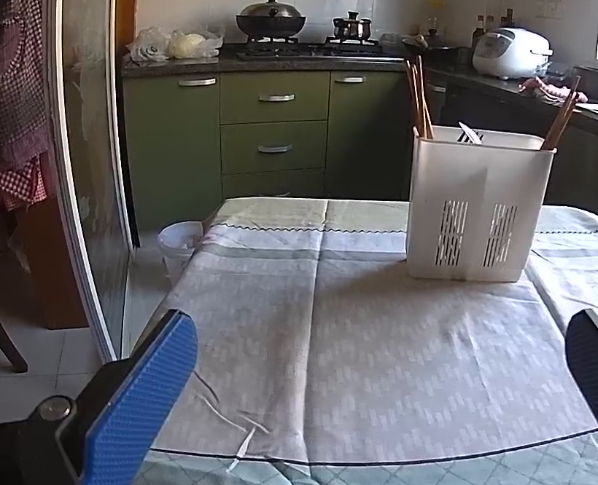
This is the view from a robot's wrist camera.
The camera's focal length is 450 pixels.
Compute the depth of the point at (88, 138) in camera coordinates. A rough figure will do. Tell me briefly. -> Depth: 45in.
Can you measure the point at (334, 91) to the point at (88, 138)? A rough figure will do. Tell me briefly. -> Looks like 42in.
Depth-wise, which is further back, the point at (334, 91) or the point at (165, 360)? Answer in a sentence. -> The point at (334, 91) is further away.
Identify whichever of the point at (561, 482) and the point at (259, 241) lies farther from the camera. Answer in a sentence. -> My answer is the point at (259, 241).
